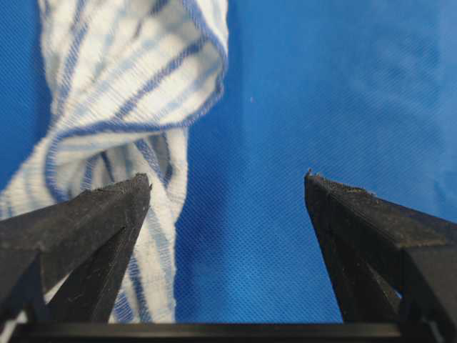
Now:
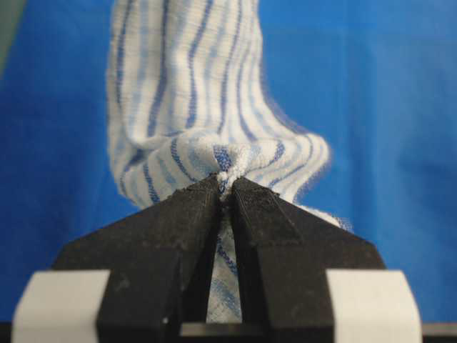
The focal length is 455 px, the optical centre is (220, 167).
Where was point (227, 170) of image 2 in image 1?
moved
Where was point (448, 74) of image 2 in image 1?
out of view
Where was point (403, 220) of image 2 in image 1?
out of view
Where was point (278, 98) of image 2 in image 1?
out of view
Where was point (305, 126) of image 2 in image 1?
out of view
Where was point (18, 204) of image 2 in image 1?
out of view
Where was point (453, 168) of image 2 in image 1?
out of view
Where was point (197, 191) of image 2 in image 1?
on the gripper
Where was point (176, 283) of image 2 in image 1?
on the gripper
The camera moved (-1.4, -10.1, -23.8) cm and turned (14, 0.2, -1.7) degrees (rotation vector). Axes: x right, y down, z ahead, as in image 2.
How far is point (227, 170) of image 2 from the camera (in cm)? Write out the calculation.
In image 1: it moved, so can't triangulate
Depth by eye: about 15.3 cm
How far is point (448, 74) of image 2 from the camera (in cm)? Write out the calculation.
In image 1: out of view, so can't triangulate
Depth by eye: about 58.2 cm
